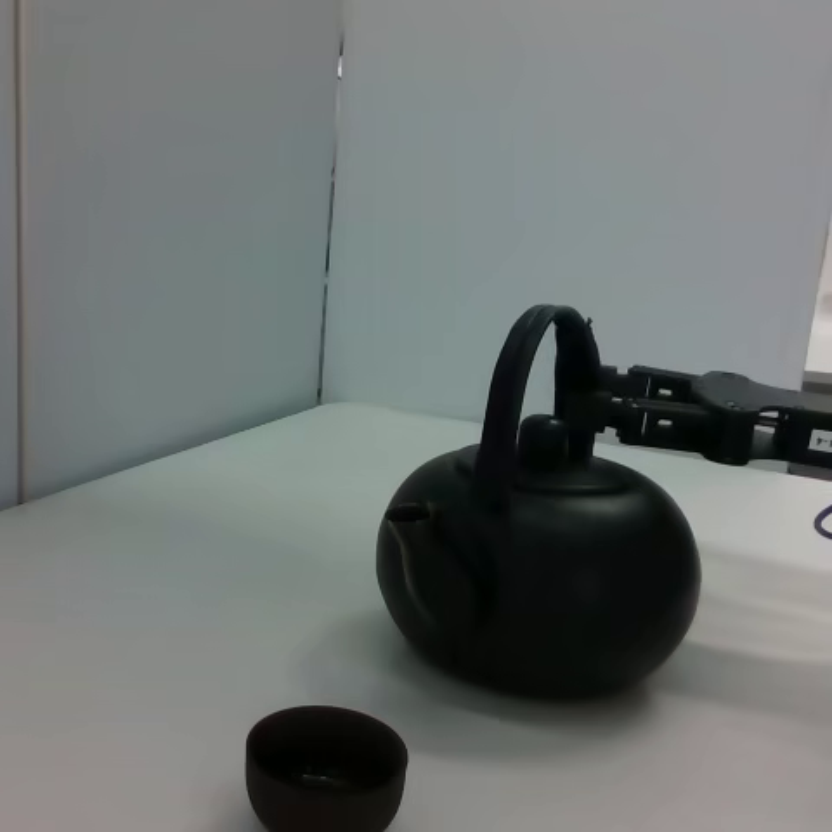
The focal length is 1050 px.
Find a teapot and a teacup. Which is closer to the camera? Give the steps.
Teapot: pixel (538, 564), depth ~ 40.2 cm
Teacup: pixel (326, 772), depth ~ 35.7 cm
Depths: 35.7 < 40.2
Closer: teacup
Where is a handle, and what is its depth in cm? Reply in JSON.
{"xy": [527, 347], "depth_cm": 41.8}
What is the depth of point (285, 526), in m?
0.634
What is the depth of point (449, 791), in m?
0.367
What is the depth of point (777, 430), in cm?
42.7
